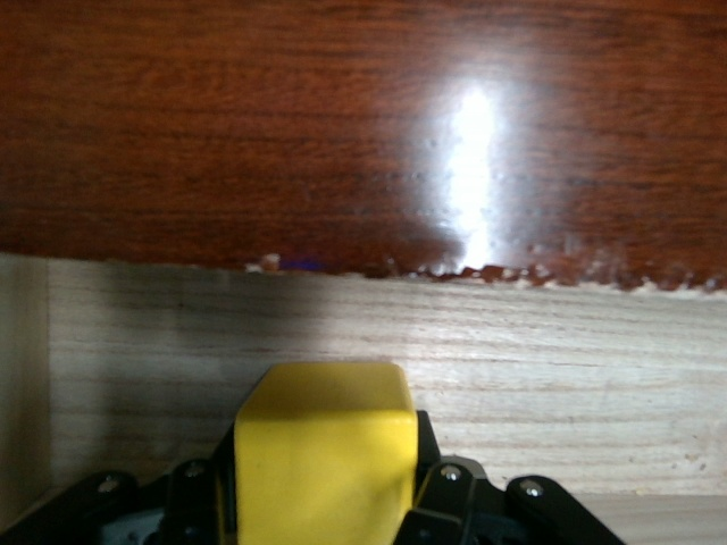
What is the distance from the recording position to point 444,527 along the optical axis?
0.088 meters

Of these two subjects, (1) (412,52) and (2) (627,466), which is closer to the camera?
(1) (412,52)

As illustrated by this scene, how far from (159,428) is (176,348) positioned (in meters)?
0.032

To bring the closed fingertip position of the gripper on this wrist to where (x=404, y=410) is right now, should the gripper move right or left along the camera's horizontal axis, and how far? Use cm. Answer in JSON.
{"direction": "right", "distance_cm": 2.2}

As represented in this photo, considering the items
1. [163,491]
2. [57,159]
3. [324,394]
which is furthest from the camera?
[324,394]

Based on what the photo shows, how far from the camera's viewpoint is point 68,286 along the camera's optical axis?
6.12 inches

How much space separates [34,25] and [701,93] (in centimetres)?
11.7

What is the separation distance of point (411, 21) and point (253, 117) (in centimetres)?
3.2

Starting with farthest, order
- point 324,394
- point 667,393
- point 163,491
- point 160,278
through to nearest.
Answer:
1. point 667,393
2. point 160,278
3. point 324,394
4. point 163,491

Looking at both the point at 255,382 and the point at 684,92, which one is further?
the point at 255,382

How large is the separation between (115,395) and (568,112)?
170mm

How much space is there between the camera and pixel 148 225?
75 millimetres

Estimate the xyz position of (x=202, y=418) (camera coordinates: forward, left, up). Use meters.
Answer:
(0.164, 0.061, -0.054)

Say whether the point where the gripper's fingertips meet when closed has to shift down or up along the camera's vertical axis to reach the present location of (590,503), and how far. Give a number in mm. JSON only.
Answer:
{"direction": "down", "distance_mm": 33}

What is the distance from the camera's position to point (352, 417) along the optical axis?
0.391 ft

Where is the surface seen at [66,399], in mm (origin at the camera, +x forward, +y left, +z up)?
(159, 109, -46)

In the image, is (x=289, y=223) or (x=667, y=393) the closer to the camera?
(x=289, y=223)

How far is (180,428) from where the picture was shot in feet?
0.538

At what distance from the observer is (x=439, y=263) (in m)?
0.080

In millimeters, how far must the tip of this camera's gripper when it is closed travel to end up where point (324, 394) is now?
39

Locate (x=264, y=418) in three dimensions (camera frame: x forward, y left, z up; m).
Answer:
(0.117, 0.027, -0.038)

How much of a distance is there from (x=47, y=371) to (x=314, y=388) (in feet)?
0.324

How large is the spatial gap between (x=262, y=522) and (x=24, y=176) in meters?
0.099

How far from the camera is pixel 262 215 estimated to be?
76mm

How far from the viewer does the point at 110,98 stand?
0.238ft

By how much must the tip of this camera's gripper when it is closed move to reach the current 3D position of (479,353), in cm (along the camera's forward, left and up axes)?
(0.7, -5.5, 2.9)

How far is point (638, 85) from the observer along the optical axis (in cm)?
8.1
